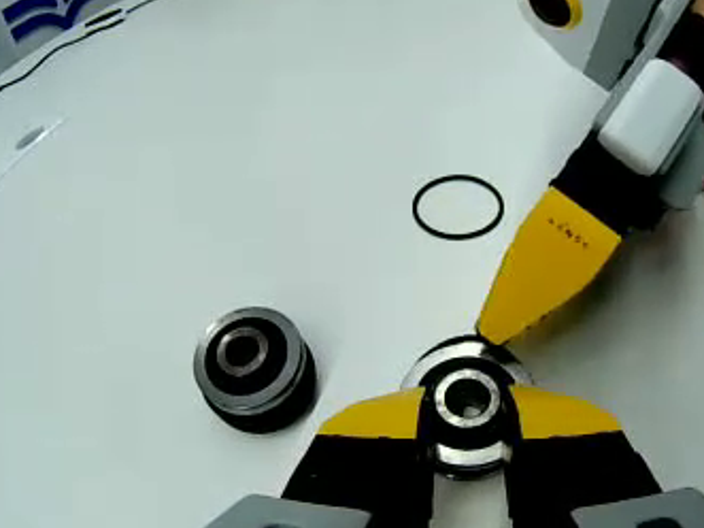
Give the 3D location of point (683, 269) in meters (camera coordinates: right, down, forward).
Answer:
(0.139, 0.007, 0.156)

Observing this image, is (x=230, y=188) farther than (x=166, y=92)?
No

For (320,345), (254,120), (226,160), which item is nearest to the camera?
(320,345)

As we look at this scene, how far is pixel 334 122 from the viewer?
0.282 m

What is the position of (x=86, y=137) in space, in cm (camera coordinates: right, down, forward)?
(-24.7, -9.8, 34.9)

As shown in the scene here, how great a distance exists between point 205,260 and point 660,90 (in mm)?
202

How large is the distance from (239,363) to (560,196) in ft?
0.381

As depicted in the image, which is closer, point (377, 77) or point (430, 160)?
point (430, 160)

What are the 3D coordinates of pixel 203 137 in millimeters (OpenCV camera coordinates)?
(-108, -83, 300)

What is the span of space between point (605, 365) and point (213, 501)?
0.474ft

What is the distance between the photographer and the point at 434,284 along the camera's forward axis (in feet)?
0.596

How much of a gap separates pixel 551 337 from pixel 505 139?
0.132 m

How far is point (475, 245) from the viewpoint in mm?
191

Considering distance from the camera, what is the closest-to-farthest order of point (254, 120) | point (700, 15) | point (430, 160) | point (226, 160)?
point (700, 15) → point (430, 160) → point (226, 160) → point (254, 120)

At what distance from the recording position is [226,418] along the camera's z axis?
0.148 metres

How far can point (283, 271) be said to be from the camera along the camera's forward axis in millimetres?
202

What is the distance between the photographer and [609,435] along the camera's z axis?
0.081 m

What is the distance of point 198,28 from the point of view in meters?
0.515

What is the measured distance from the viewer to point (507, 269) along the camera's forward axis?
0.406 feet

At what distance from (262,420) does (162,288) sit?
9.6cm

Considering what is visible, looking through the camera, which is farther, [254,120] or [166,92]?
[166,92]

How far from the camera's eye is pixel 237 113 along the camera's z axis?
12.41 inches

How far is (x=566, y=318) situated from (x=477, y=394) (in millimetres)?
59
